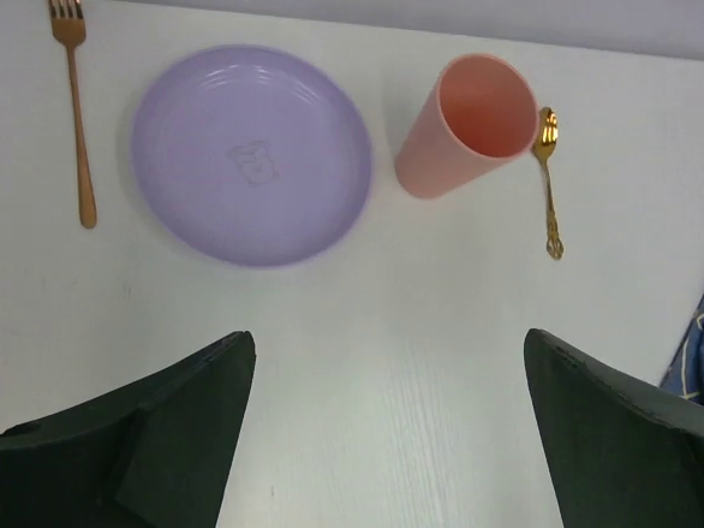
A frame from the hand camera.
Q: how far is the gold fork at pixel (x=64, y=33) away from the gripper tips
Measure in mm. Just the number.
A: 410
Q: After going 500 millimeters forward, am I still short of the cup? (Y/N)
A: N
Q: Find the left/right offset of the plate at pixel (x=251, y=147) relative to the tips of the gripper. Measure in mm.
A: left 122
